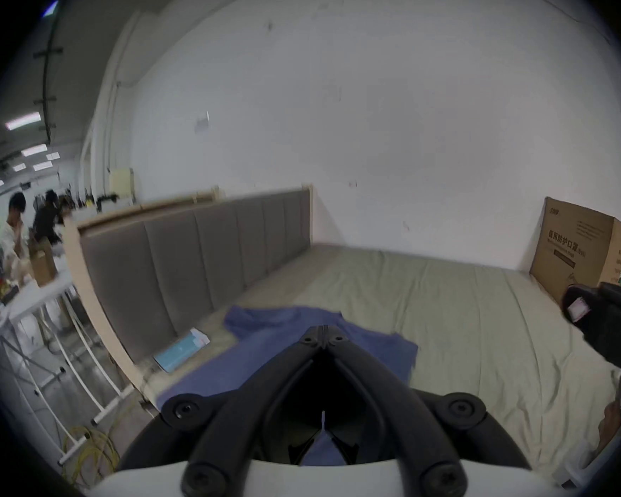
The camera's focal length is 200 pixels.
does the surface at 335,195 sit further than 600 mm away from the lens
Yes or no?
yes

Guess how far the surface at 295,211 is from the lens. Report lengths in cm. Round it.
104 cm from the camera.

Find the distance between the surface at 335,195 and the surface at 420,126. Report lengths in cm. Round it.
Straight line: 65 cm.

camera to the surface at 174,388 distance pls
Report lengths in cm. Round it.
It's roughly 31 cm from the lens.

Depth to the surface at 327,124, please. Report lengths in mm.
The surface at 327,124 sits about 1063 mm away.

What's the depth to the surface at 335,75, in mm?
Close to 931 mm.

